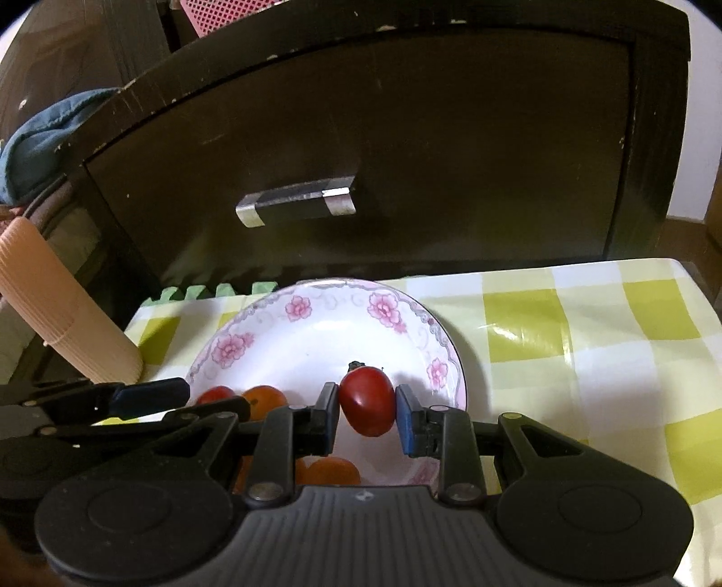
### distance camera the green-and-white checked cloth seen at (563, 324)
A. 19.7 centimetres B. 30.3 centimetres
A

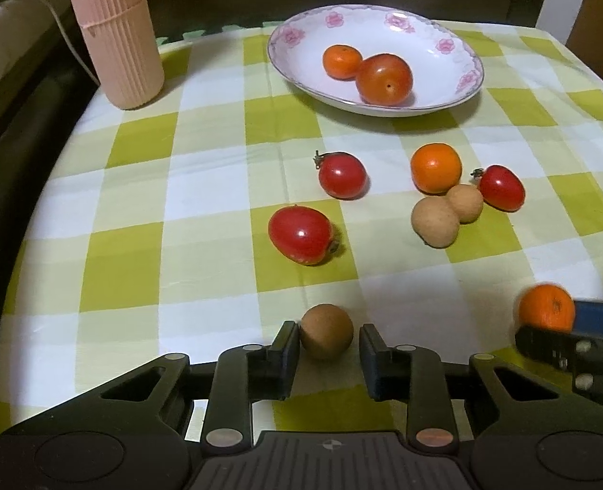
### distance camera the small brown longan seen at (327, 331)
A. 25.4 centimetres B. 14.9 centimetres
B

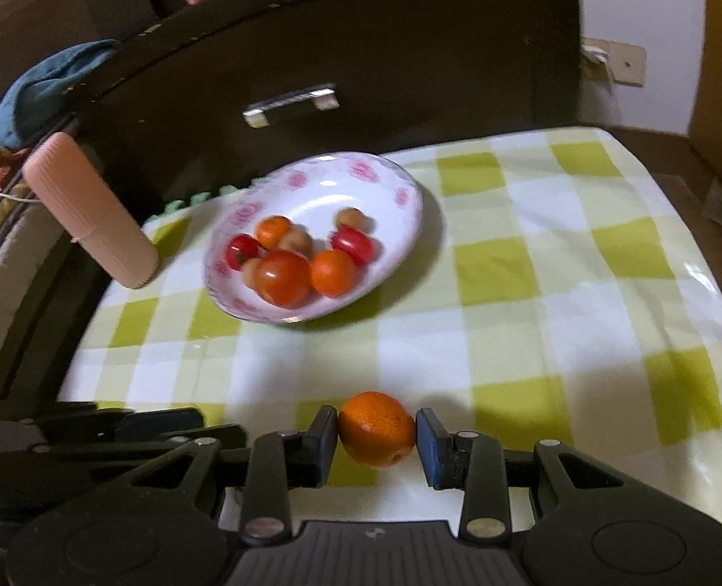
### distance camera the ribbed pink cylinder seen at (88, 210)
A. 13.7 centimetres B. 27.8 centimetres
B

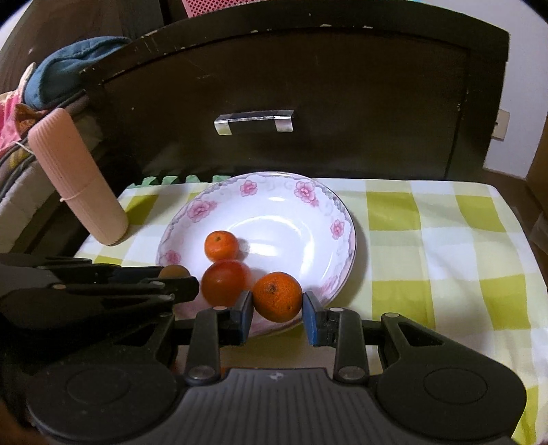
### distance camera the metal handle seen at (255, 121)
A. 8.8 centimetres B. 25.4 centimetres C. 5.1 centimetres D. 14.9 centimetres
B

